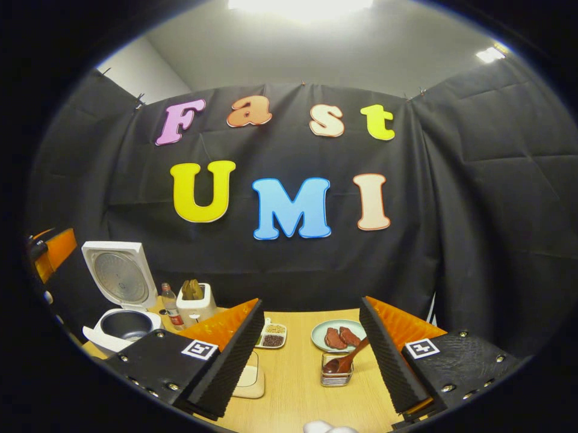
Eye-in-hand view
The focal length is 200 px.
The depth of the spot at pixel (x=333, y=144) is 83 centimetres.
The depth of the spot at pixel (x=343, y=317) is 66 centimetres.
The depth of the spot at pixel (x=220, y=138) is 82 centimetres.
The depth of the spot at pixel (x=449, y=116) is 60 centimetres.
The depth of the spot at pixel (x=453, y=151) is 62 centimetres.
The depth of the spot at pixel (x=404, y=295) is 79 centimetres.
